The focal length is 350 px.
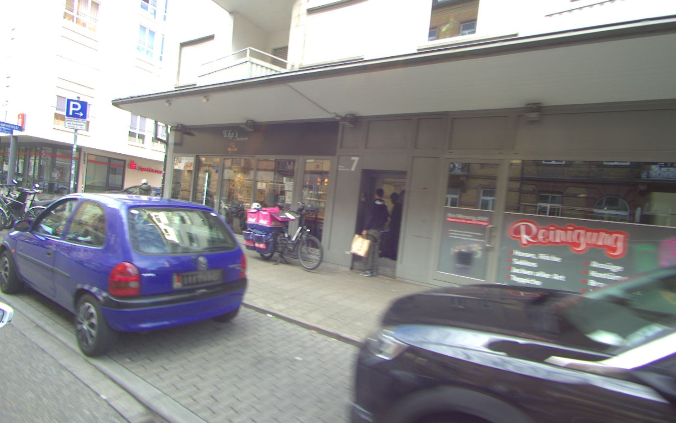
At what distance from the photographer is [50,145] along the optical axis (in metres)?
22.3

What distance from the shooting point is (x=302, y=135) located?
8.68 meters

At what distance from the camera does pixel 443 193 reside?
22.4 feet

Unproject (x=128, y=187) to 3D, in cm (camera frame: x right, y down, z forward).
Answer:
(-1561, -241, 2570)

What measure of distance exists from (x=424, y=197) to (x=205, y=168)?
26.6ft

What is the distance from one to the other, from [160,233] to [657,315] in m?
4.86

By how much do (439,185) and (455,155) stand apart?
2.06ft

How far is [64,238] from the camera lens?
3.56m

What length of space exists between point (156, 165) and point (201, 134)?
19318 mm

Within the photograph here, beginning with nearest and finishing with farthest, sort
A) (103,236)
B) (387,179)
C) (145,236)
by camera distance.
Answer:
(103,236)
(145,236)
(387,179)

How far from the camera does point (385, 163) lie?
7519 millimetres

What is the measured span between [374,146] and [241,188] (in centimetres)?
795

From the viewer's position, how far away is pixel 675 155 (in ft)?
16.6

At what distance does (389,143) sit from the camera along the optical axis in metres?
7.50

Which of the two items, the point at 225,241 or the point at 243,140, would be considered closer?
the point at 225,241

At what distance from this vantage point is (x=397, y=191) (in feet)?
33.0

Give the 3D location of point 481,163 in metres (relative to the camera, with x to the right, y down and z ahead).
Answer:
(2.64, -1.04, 6.48)

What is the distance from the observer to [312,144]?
857cm

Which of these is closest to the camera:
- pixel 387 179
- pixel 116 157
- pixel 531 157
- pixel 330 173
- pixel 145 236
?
pixel 145 236

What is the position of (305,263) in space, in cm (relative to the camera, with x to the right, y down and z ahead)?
(-74, 89, 761)

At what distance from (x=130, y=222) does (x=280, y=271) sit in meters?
4.18

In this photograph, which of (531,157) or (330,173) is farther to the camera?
(330,173)

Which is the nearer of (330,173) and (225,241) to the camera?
(225,241)
